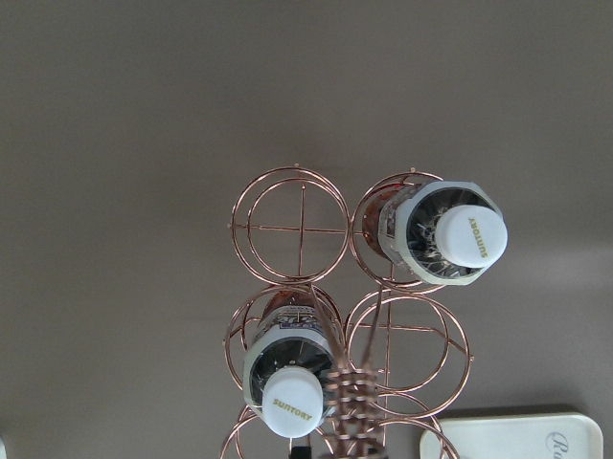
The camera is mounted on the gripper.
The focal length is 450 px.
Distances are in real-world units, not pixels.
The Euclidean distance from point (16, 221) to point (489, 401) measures 61.2 cm.
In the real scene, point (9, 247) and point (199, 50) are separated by 32.4 cm, point to point.
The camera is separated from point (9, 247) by 52.7 cm.
